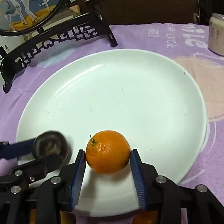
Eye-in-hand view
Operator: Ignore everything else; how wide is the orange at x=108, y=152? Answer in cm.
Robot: 3.9
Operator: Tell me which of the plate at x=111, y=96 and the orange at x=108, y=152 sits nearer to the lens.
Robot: orange
